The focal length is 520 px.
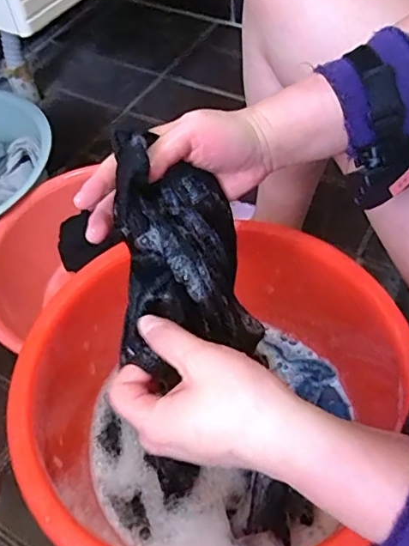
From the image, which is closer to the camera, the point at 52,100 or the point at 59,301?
the point at 59,301

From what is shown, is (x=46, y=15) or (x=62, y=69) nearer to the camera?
(x=46, y=15)

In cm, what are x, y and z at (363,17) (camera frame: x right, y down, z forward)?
(14.7, -23.6, 46.8)

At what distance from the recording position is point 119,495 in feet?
1.822

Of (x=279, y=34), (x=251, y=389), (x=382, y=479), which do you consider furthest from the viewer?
(x=279, y=34)

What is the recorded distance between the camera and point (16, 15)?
69.6cm

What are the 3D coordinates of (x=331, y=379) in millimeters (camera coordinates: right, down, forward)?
(150, 124, 615)

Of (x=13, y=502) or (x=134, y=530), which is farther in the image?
(x=13, y=502)

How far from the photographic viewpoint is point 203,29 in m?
1.360

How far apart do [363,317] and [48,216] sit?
1.761 feet

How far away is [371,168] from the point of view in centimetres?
39.6

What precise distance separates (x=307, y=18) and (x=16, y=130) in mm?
638

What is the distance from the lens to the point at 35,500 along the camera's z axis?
41.1 centimetres

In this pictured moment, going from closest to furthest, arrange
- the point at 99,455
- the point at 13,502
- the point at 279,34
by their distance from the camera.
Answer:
the point at 279,34, the point at 99,455, the point at 13,502

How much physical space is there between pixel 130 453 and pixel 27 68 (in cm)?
90.2

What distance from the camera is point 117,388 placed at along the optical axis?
32.2cm

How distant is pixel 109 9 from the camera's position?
1.301 m

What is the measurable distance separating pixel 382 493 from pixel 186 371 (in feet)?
0.381

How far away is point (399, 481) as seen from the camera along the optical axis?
9.73 inches

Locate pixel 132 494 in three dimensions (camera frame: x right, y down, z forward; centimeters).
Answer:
(-7.4, 22.8, 55.3)

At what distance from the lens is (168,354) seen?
12.09 inches

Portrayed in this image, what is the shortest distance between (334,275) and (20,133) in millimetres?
673

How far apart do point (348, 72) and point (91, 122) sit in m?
0.845
